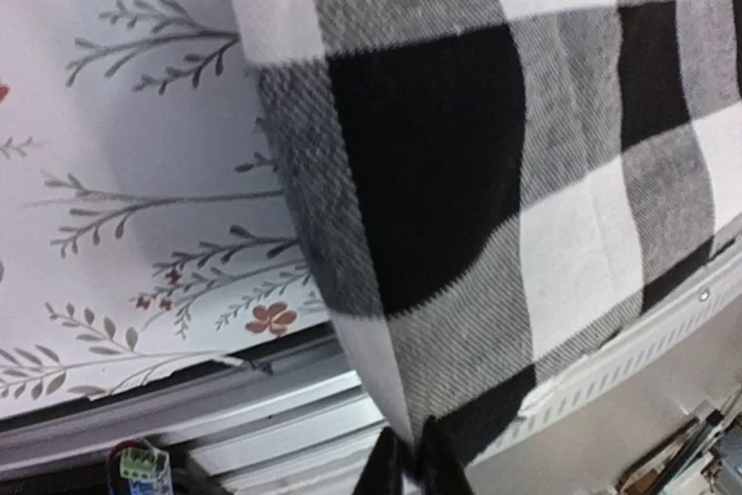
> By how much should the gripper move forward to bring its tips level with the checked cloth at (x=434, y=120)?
3.1 cm
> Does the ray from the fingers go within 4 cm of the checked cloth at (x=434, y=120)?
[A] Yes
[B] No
[B]
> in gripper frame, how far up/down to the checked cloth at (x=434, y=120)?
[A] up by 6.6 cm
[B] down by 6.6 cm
[A]
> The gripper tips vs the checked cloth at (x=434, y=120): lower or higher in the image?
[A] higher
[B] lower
[B]
